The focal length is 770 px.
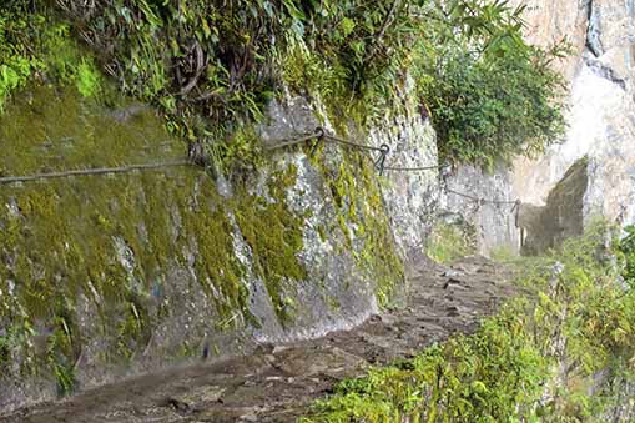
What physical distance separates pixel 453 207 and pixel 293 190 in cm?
458

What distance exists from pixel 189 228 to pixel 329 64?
2.13 m

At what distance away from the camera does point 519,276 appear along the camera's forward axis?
6.97m

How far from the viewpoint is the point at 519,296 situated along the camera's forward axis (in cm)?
588

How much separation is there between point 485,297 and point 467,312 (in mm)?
687

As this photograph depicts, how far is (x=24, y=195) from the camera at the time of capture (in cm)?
306

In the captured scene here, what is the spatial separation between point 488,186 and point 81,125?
6972 mm

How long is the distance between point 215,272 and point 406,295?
1.90m

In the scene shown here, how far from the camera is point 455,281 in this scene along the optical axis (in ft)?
20.6

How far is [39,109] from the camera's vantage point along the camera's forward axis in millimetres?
3271

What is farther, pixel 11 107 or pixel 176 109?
pixel 176 109

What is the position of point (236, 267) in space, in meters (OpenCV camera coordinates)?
(-0.41, 0.28, 3.85)

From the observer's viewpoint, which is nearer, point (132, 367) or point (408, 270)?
point (132, 367)

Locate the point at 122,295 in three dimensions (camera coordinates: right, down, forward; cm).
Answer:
(-82, 36, 327)

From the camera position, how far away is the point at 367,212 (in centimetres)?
507

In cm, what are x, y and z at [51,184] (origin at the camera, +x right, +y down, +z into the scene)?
(-109, -11, 318)

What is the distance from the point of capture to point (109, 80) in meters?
3.60

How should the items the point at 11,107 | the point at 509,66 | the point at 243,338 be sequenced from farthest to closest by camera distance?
the point at 509,66, the point at 243,338, the point at 11,107

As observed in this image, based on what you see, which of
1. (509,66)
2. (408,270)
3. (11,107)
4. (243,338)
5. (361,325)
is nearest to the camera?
(11,107)

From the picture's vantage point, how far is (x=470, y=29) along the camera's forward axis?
4.73 meters

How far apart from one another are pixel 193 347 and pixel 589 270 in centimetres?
773

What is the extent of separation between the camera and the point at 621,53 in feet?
50.6

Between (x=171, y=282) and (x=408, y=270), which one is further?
(x=408, y=270)
